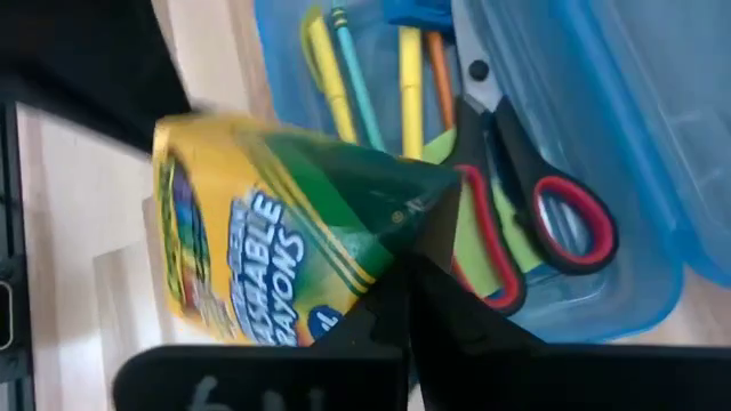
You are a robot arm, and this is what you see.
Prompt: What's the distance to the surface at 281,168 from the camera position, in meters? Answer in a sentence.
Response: The range from the camera to the surface at 281,168 is 0.104 m.

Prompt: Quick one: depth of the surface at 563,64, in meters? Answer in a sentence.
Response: In this image, the depth of the surface at 563,64 is roughly 0.187 m.

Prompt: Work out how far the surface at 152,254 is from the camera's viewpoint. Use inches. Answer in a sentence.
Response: Along the camera's viewing axis, the surface at 152,254 is 9.4 in out.

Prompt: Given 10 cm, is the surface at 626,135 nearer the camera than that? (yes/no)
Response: No

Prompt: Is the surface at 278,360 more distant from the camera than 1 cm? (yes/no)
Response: Yes

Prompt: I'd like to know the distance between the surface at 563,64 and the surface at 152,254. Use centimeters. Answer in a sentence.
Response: Measured point to point, the surface at 563,64 and the surface at 152,254 are 26.6 cm apart.

